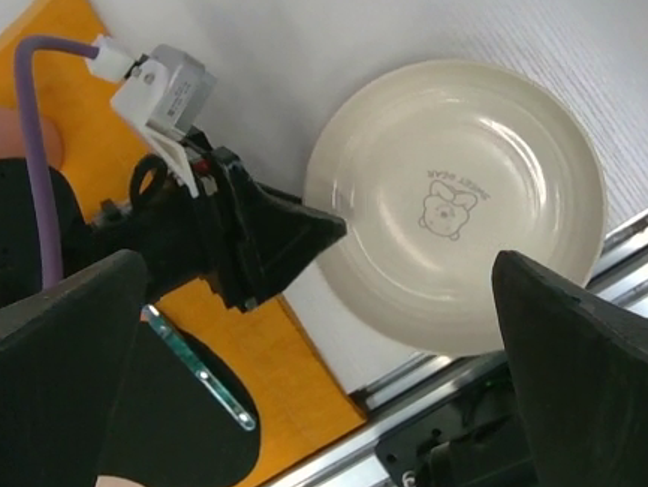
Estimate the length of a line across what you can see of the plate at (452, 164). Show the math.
Actual size ≈ 20.0 cm
Edge pixels: (337, 294), (566, 111)
Size in pixels = √((566 - 337)² + (294 - 111)²) = 293 px
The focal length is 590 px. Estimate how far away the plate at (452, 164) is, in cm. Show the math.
Distance = focal length × actual size / size in pixels = 590 × 20.0 / 293 = 40.3 cm
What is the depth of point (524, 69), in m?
0.395
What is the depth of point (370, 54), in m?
0.414
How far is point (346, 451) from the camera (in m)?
0.447
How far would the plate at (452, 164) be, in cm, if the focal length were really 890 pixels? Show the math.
Distance = focal length × actual size / size in pixels = 890 × 20.0 / 293 = 60.8 cm
